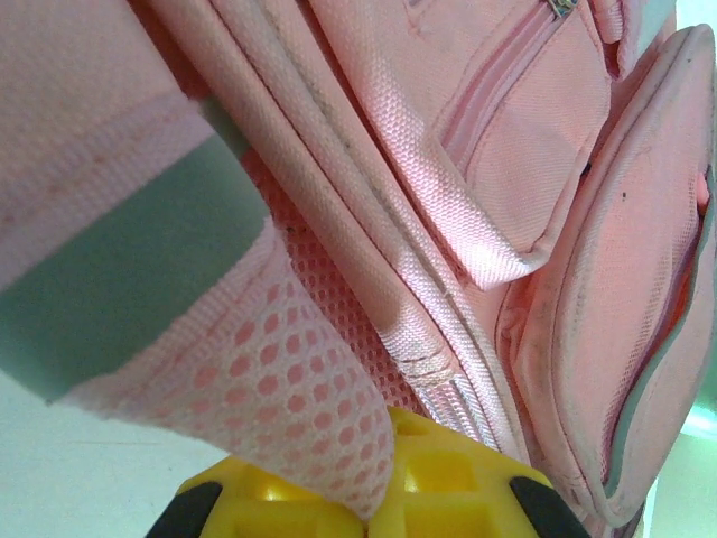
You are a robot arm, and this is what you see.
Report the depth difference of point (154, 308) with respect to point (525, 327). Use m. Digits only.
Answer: -0.082
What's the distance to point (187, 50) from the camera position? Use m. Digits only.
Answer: 0.073
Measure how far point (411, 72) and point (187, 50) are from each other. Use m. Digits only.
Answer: 0.049
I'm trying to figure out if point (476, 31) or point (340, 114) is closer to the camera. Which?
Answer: point (340, 114)
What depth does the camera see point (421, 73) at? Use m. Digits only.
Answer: 0.103
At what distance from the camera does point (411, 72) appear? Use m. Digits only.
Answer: 0.100
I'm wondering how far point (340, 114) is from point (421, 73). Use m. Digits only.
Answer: 0.032
